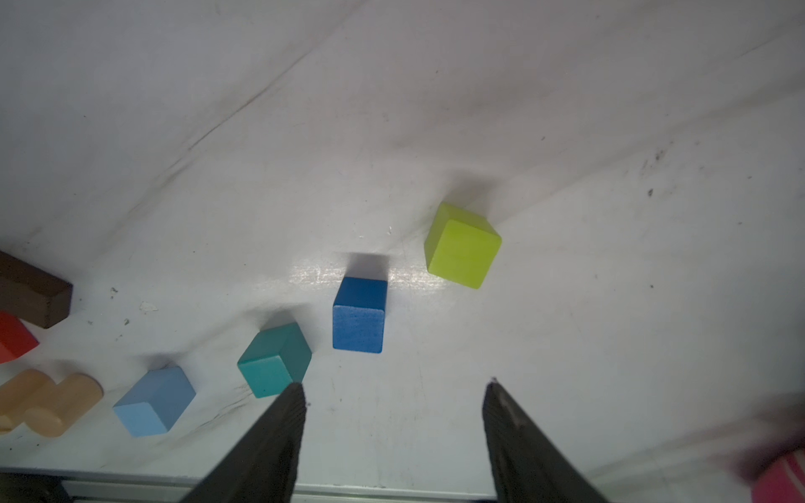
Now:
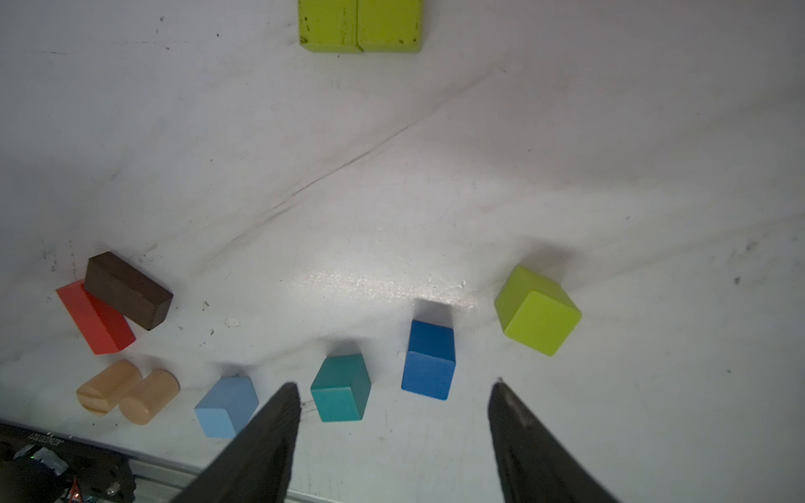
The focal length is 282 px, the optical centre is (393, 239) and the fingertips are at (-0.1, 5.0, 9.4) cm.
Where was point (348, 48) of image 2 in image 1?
out of view
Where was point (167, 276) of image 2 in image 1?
[60, 263]
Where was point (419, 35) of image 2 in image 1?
out of view
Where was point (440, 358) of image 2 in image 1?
[368, 308]
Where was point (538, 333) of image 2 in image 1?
[463, 267]
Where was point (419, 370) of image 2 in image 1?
[347, 325]
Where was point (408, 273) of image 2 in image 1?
[331, 226]
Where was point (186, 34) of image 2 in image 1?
out of view
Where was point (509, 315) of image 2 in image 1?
[431, 252]
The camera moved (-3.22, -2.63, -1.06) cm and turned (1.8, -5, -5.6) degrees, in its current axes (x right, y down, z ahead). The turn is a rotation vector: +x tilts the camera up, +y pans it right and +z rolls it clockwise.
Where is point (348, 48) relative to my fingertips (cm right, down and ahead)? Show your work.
Match in image 1: out of view, so can't triangulate
Depth by eye ≈ 14.2 cm
Right of the camera ≈ -2.3 cm
Down from the camera ≈ -9.0 cm
From the fingertips = (right, down, depth) - fingertips = (-2.3, -9.0, 14.2) - (-0.1, 5.0, 9.4) = (-2.2, -14.0, 4.8) cm
Would closing now pinch that exact spot? no
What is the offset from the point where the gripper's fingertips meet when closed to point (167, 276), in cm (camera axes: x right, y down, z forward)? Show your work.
Match in image 1: (60, 263)
Lens distortion: small
Without the rotation = (60, 263) rotated by (-1.8, 5, 5.6) degrees = (112, 241)
Shift in x = 112 - 167 = -55 px
Pixels from centre = 112 - 393 = -281 px
Depth = (focal length * move right - pixels from centre * move ahead) / shift = (282 * (-3.22) - (-281) * (-1.06)) / (-55) = (-908.04 - 297.86) / (-55) = -1205.9 / (-55) = 21.9 cm
Right of the camera ≈ -17.6 cm
Down from the camera ≈ 2.7 cm
From the fingertips = (right, down, depth) - fingertips = (-17.6, 2.7, 21.9) - (-0.1, 5.0, 9.4) = (-17.5, -2.3, 12.5) cm
Would closing now pinch that exact spot? no
